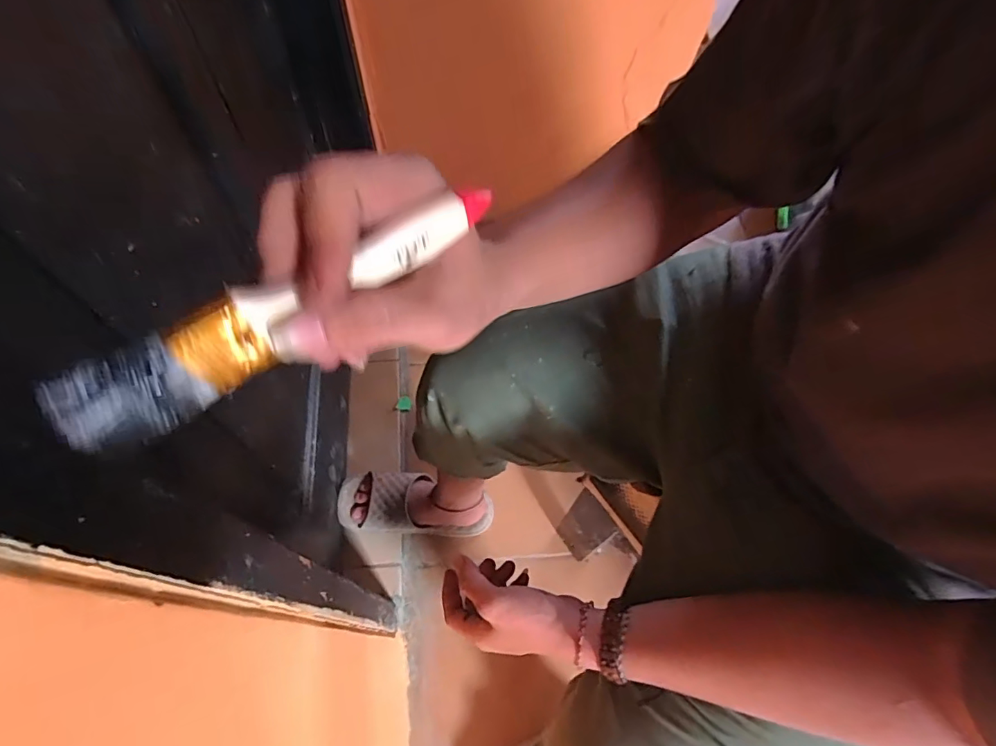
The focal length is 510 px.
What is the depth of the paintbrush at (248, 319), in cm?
17.8
